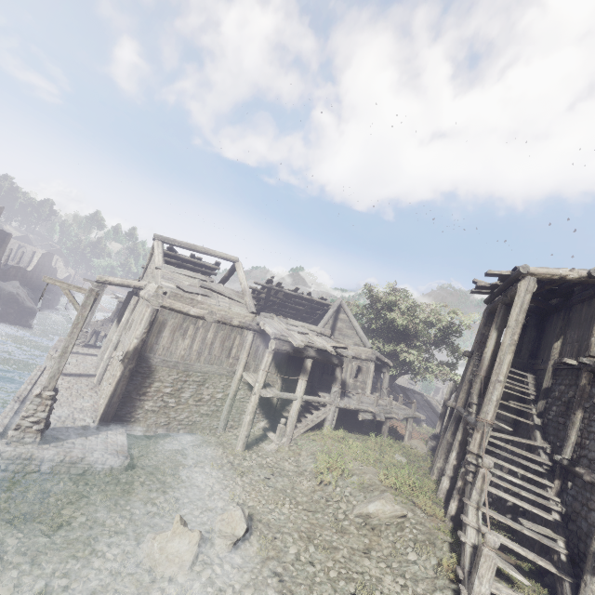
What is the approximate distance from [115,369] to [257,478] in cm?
815

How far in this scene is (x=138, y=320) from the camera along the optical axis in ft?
43.2

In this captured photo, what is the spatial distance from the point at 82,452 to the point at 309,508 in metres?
7.61

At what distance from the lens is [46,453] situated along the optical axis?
9047 millimetres

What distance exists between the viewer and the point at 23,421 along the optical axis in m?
9.27

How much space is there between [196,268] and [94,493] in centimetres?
1337

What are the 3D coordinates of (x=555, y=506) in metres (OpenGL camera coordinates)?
(6.89, -5.57, -7.94)

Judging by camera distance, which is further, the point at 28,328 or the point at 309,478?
the point at 28,328

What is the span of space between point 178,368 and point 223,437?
13.3 ft

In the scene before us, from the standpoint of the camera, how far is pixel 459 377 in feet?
83.3

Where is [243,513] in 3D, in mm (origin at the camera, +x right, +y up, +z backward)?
(-1490, -5920, -8148)

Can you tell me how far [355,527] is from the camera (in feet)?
29.7

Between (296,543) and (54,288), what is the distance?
70.1 m

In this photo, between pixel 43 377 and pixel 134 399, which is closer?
pixel 134 399

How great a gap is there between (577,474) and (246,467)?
410 inches

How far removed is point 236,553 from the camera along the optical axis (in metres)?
7.42

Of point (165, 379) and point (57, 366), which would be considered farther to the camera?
point (165, 379)

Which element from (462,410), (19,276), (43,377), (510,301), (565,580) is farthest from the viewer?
(19,276)

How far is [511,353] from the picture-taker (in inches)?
382

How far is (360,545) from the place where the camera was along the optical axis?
27.2 ft

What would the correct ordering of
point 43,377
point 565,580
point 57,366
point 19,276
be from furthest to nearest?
point 19,276 > point 43,377 > point 57,366 > point 565,580

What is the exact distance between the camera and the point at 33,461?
890 cm

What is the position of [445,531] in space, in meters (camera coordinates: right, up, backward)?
(4.39, -6.92, -8.80)
